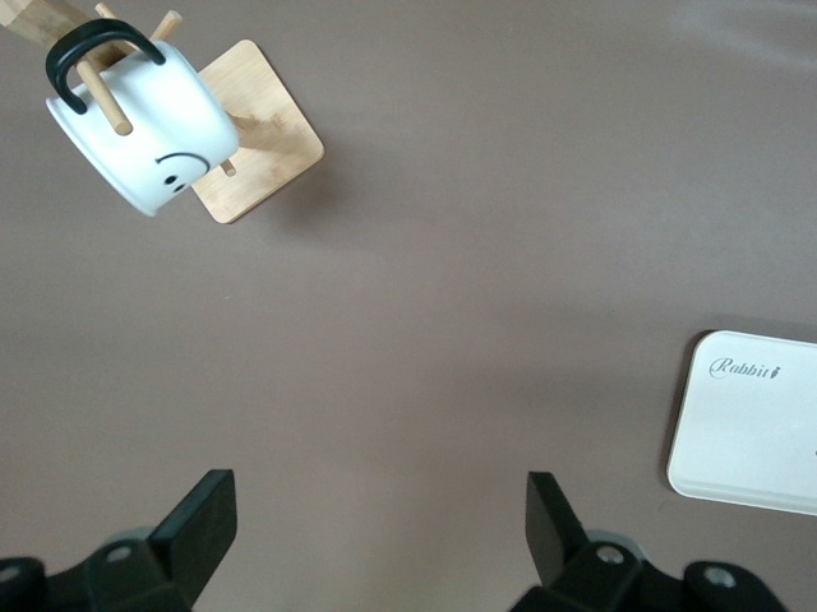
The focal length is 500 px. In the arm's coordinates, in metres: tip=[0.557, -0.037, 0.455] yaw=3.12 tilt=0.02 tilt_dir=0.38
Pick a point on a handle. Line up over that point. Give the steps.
Handle: pixel (95, 32)
Going straight down, the gripper lands at: (412, 325)
Error right in the image ≈ -0.173 m
Error up in the image ≈ 0.215 m
Image right, in the arm's axes = (cos(yaw), sin(yaw)) = (cos(3.12), sin(3.12)) = (-1.000, 0.022)
Image up, in the arm's axes = (-sin(yaw), cos(yaw)) = (-0.022, -1.000)
Move = error right × image right + error up × image up = -0.173 × (-1.000, 0.022) + 0.215 × (-0.022, -1.000) = (0.168, -0.219) m
Target = tip + move = (0.557, -0.037) + (0.168, -0.219) = (0.725, -0.256) m
Distance to move = √(0.168² + (-0.219)²) = 0.276 m
Lined up before the move (within 0.02 m)? 0.276 ≥ 0.02, so no
